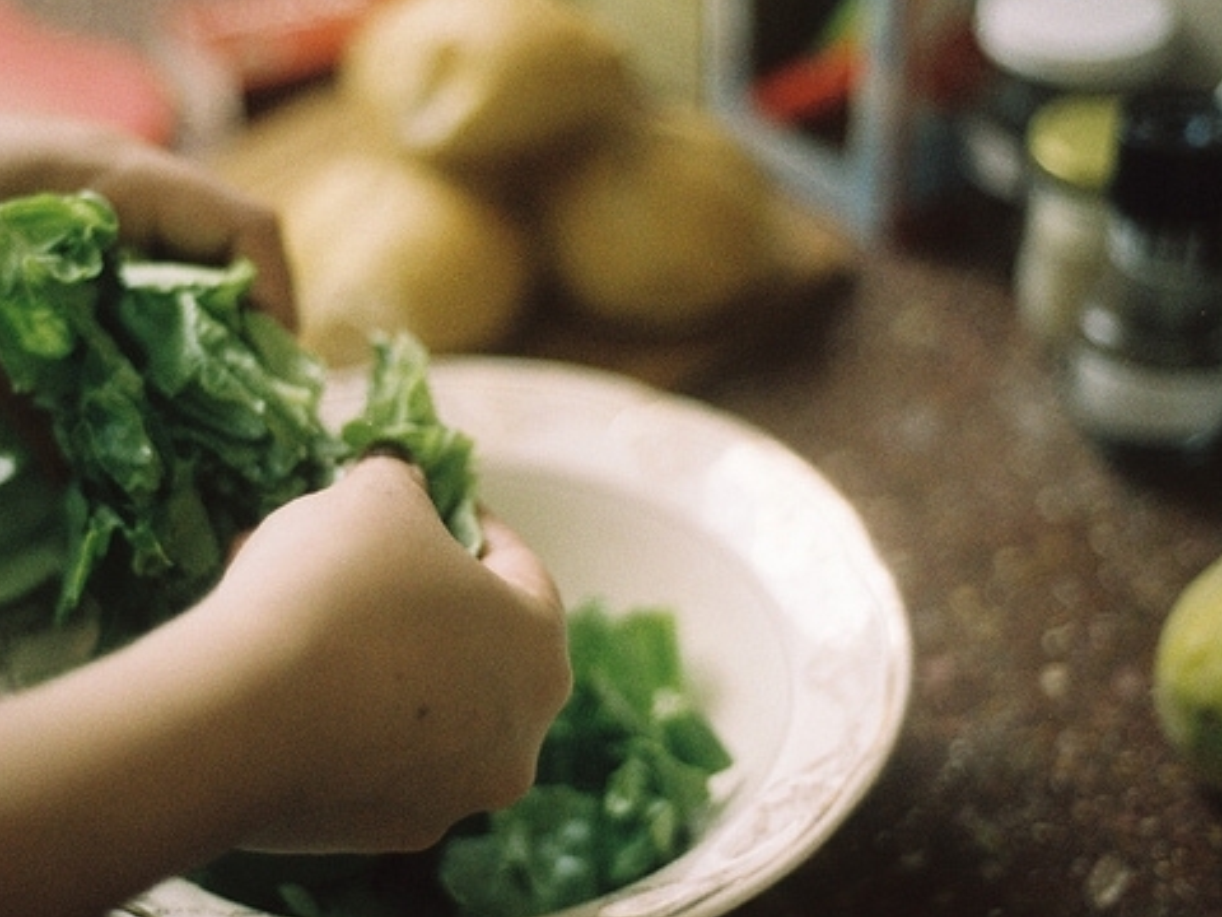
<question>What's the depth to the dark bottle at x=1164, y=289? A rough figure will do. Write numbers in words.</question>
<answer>twenty-seven inches</answer>
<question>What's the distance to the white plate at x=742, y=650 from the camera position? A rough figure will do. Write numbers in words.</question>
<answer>twenty-five inches</answer>
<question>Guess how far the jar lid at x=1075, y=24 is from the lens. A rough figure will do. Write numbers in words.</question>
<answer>twenty-nine inches</answer>
